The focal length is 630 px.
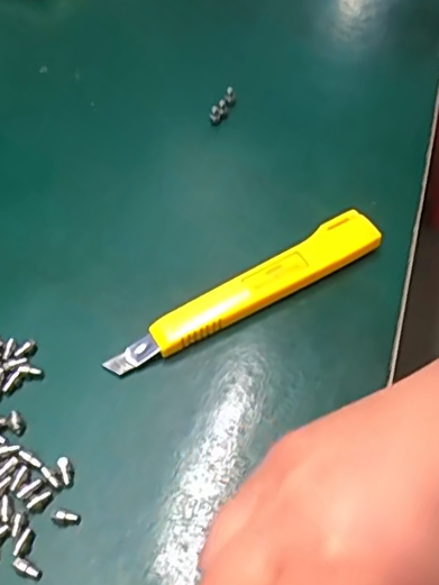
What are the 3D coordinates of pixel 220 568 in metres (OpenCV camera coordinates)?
(0.000, 0.080, 0.185)

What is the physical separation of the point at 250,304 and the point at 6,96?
21.7cm

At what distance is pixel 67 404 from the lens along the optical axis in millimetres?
262

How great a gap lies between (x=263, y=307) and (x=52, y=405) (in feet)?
0.32

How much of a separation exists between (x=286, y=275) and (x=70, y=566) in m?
0.14

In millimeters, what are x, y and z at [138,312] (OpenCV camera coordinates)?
(-36, 9, 285)

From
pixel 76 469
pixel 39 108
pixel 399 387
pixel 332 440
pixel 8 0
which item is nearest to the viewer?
pixel 332 440

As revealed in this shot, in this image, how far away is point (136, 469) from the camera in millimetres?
246

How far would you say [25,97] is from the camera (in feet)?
1.24

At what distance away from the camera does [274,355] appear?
10.61 inches

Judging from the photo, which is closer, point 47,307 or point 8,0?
point 47,307

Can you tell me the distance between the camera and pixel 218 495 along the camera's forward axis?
0.784 feet

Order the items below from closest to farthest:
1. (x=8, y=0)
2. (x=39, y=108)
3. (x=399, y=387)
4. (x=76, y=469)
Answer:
(x=399, y=387) → (x=76, y=469) → (x=39, y=108) → (x=8, y=0)

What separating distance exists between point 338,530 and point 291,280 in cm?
13.4

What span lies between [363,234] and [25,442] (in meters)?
0.17

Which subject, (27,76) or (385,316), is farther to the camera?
(27,76)

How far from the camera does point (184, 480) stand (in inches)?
9.56

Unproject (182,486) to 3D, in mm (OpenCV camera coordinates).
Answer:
(-14, 74, 242)

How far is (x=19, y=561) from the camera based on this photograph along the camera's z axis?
0.737 feet

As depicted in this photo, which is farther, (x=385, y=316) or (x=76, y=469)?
(x=385, y=316)

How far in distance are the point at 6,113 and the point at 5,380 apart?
7.20 inches

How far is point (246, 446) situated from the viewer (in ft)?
0.82

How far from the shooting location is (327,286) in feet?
0.94
